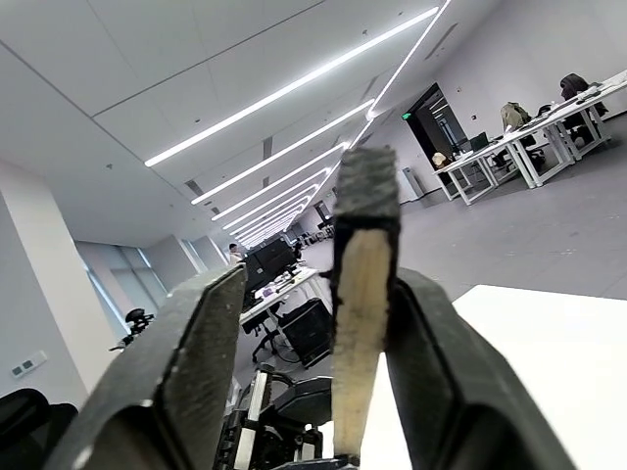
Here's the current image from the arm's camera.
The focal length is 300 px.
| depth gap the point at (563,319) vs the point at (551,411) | 11.6 centimeters |
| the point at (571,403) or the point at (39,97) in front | the point at (571,403) |
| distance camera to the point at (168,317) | 6.6 centimeters |
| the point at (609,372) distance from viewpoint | 35.3 centimeters |
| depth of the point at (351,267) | 6.7 centimeters |
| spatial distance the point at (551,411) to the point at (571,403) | 2.4 centimeters |
